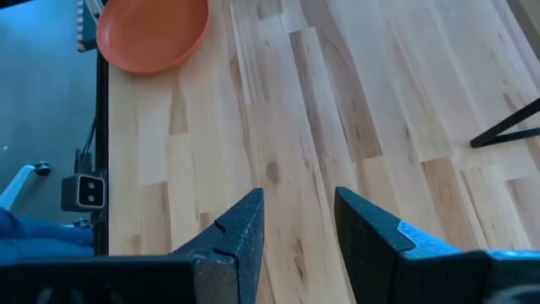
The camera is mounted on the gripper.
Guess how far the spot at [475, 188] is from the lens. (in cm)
34.6 cm

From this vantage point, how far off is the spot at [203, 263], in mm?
37 mm

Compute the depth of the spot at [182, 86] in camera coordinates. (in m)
0.444 m

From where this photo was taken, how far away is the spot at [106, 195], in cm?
40.9 cm

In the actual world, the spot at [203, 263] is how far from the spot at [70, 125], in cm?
188.7 cm

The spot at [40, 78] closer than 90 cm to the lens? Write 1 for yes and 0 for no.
0

